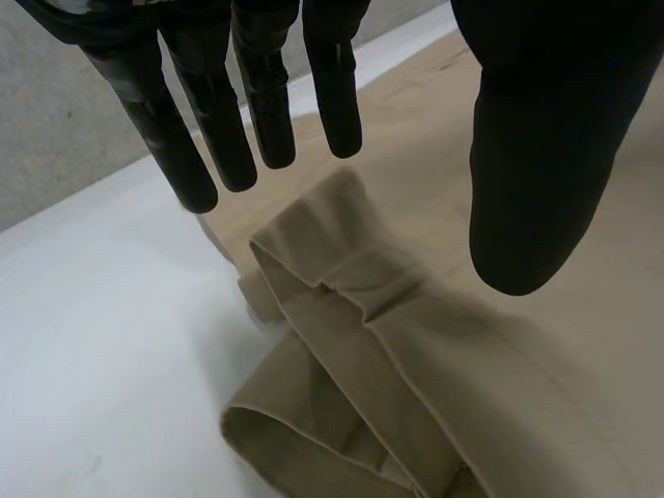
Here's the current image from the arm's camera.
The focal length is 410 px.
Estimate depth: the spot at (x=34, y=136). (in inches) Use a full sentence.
In this image, the depth of the spot at (x=34, y=136) is roughly 22.8 inches.
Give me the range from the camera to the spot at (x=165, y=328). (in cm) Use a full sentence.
Seen from the camera, the spot at (x=165, y=328) lies at a depth of 24.3 centimeters.
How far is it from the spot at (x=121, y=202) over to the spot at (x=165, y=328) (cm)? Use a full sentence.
The Euclidean distance from the spot at (x=121, y=202) to the spot at (x=165, y=328) measures 30.8 centimeters.
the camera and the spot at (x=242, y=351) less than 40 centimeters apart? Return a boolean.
True
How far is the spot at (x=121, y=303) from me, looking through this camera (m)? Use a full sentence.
From the lens, the spot at (x=121, y=303) is about 0.285 meters away.
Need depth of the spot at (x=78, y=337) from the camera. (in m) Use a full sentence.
The spot at (x=78, y=337) lies at roughly 0.268 meters from the camera.
